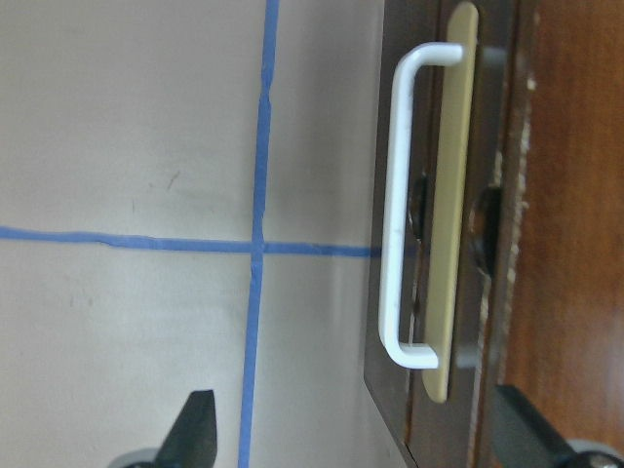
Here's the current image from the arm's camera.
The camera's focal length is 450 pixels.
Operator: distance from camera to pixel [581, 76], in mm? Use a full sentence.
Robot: Looking through the camera, pixel [581, 76] is about 177 millimeters away.
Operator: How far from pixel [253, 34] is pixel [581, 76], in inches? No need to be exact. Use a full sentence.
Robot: A string stretched from pixel [581, 76] to pixel [253, 34] would measure 10 inches.
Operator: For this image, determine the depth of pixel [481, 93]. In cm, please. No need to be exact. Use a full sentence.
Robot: Looking through the camera, pixel [481, 93] is about 21 centimeters away.
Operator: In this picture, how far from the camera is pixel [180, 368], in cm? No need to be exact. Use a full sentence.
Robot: Looking through the camera, pixel [180, 368] is about 40 centimeters away.
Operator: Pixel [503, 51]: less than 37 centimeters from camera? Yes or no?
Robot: Yes.
